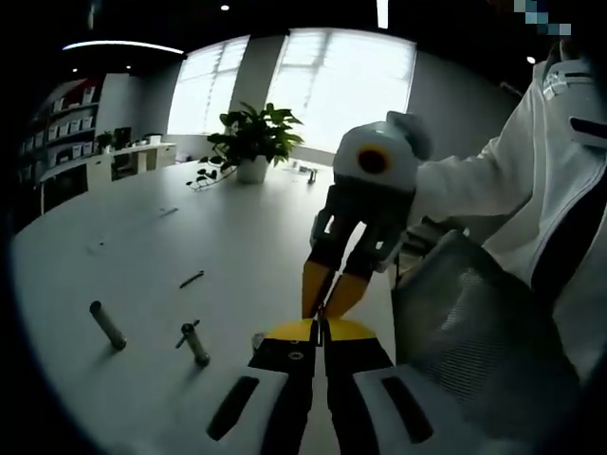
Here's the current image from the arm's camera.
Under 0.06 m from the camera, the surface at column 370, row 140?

No.

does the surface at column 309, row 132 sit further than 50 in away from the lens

Yes.

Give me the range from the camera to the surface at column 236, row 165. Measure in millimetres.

703 mm.

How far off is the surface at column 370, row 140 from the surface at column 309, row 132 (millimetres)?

2433 mm.

